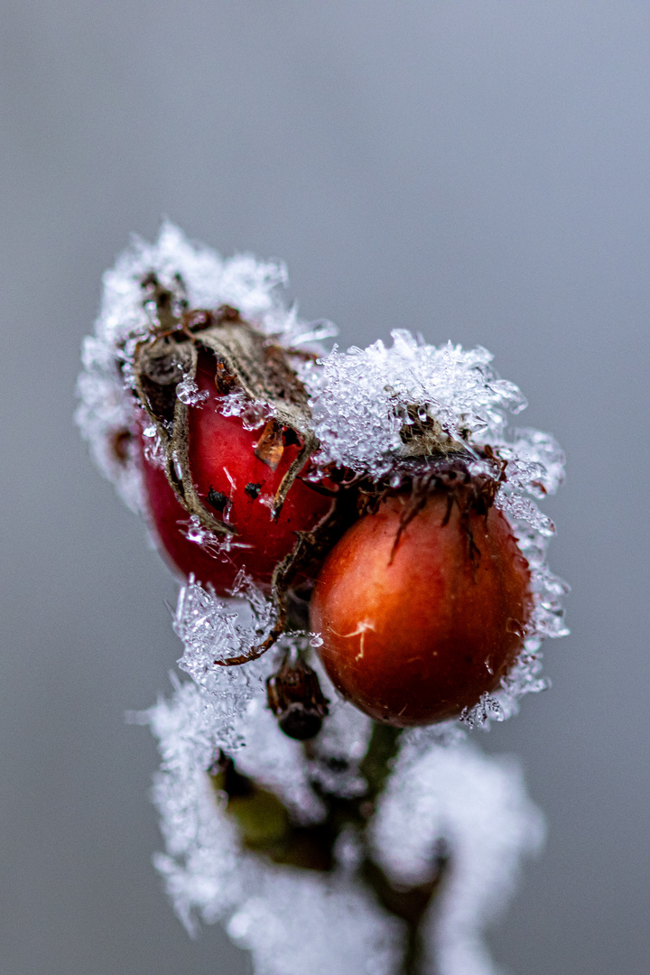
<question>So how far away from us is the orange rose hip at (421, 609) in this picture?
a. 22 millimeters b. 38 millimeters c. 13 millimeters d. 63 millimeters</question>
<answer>d</answer>
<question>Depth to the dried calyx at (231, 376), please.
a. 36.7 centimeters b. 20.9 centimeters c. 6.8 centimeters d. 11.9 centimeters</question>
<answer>c</answer>
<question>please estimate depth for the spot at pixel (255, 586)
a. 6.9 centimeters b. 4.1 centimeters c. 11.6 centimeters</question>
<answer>a</answer>
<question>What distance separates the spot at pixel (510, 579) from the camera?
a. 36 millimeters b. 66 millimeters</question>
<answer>b</answer>
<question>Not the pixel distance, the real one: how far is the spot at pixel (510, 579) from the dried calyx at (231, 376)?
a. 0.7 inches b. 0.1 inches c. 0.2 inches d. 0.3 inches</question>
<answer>a</answer>
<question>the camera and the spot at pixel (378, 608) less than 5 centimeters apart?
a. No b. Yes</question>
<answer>a</answer>
